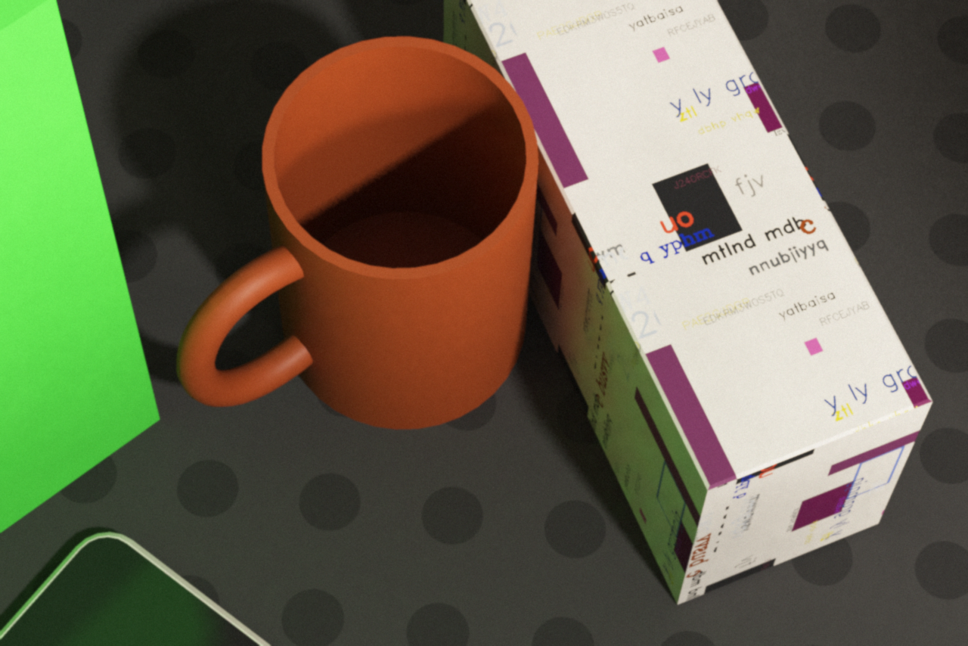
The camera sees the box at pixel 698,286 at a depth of 642 mm.
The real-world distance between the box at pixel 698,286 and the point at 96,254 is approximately 149 mm.
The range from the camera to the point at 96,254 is 617 mm.
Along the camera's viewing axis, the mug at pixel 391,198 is 734 mm out.
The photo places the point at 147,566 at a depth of 691 mm.
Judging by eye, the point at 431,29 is 773 mm from the camera.
